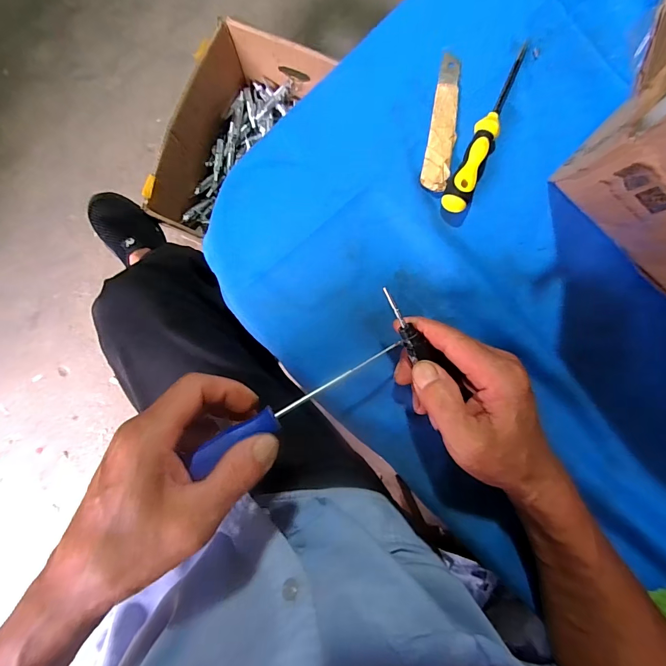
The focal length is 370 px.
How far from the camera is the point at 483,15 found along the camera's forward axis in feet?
1.054

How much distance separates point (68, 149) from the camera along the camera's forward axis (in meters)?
0.948

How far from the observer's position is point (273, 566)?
304 mm

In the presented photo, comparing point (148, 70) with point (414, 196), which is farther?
point (148, 70)

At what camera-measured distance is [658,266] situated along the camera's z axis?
0.976ft

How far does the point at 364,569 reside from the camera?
31.8cm

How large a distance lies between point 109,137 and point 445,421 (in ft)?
3.763

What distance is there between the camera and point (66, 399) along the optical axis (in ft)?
3.095

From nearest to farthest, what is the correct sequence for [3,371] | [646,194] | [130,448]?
[130,448] < [646,194] < [3,371]

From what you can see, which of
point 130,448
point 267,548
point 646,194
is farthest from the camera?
point 267,548

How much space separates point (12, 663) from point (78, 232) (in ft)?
3.249

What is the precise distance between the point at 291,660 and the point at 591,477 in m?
0.267

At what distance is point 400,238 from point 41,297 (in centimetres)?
97.7

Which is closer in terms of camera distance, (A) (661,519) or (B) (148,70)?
(A) (661,519)

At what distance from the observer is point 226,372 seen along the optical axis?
35.8cm

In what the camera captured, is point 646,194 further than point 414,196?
No

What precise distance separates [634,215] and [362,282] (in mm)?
203

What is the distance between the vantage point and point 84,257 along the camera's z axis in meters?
0.937

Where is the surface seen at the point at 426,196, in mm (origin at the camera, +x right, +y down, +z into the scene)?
(79, -115, 316)

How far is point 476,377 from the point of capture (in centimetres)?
25.3

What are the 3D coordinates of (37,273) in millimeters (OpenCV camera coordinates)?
(-730, -147, 923)

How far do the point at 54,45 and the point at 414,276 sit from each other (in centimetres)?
125.6

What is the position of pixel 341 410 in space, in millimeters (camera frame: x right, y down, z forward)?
(7, 66, 317)
